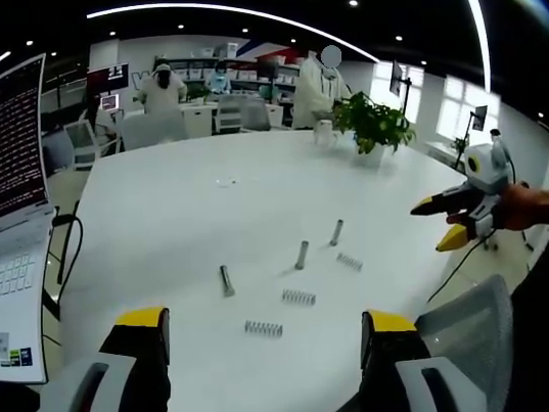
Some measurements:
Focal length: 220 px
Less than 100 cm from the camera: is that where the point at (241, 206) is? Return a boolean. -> true
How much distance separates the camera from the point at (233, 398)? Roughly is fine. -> 17 cm
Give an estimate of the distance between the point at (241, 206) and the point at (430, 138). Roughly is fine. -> 565 cm
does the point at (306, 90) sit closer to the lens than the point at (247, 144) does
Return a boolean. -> false
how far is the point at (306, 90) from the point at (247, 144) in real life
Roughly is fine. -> 91 cm
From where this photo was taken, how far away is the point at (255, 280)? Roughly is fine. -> 34 cm
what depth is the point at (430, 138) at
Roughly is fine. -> 417 cm
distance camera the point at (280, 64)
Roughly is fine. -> 491 cm
